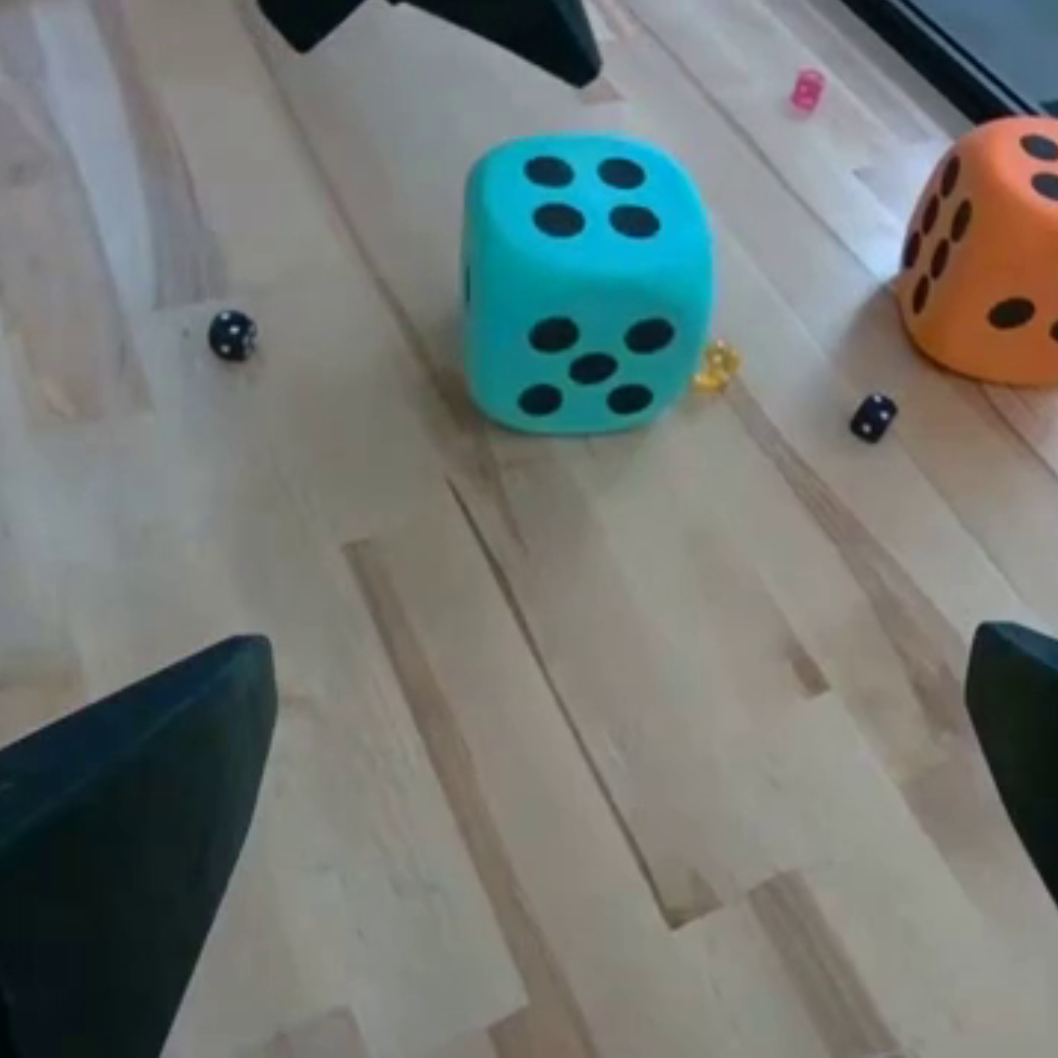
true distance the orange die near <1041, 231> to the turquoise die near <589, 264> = 17.9 cm.
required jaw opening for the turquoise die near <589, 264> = 8.1 cm.
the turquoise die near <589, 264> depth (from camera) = 29.9 cm.
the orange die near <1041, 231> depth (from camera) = 35.3 cm.
